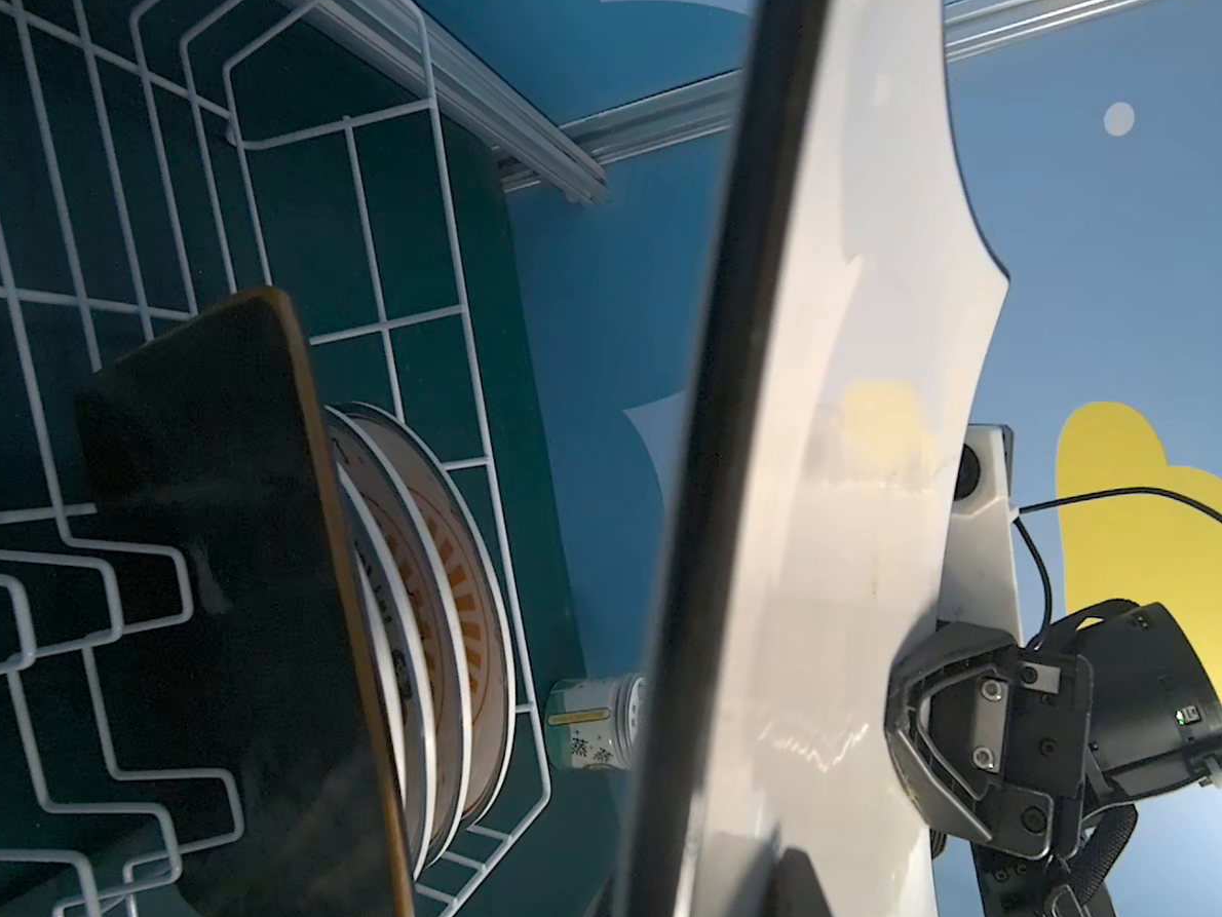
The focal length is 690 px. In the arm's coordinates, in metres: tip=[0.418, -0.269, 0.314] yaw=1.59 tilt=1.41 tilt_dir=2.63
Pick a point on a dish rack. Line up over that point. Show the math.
Dish rack: pixel (93, 99)
Spot straight below the gripper: (692, 897)
Error right in the picture ≈ -0.015 m
Error up in the picture ≈ 0.298 m
Picture right, in the arm's axes = (cos(yaw), sin(yaw)) = (cos(1.59), sin(1.59)) = (-0.019, 1.000)
Picture up, in the arm's axes = (-sin(yaw), cos(yaw)) = (-1.000, -0.019)
Move = error right × picture right + error up × picture up = -0.015 × (-0.019, 1.000) + 0.298 × (-1.000, -0.019) = (-0.298, -0.021) m
Goal = tip + move = (0.418, -0.269) + (-0.298, -0.021) = (0.120, -0.290) m
Length of the move = √((-0.298)² + (-0.021)²) = 0.299 m
Lined up before moving (within 0.02 m)? 0.299 ≥ 0.02, so no
